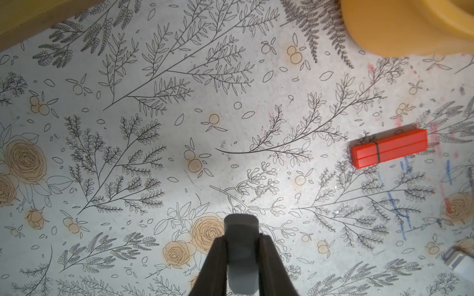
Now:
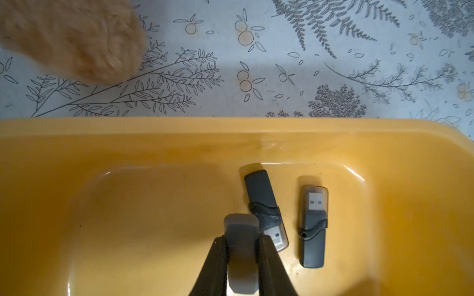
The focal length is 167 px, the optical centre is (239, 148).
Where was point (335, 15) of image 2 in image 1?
out of view
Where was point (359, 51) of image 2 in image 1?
out of view
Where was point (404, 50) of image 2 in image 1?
out of view
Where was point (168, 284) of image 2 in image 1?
out of view
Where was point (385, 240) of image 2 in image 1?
out of view
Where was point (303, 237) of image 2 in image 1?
out of view
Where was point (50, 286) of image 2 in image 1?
out of view
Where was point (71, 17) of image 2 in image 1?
out of view
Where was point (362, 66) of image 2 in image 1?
out of view
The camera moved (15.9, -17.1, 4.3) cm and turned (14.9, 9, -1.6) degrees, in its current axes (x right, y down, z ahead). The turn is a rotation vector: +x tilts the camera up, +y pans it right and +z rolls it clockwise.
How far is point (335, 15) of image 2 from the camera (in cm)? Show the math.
Match in image 1: out of view, so can't triangulate
Estimated depth ≈ 13.9 cm
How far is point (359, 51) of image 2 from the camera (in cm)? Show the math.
Match in image 1: out of view, so can't triangulate
Estimated depth ≈ 13.9 cm
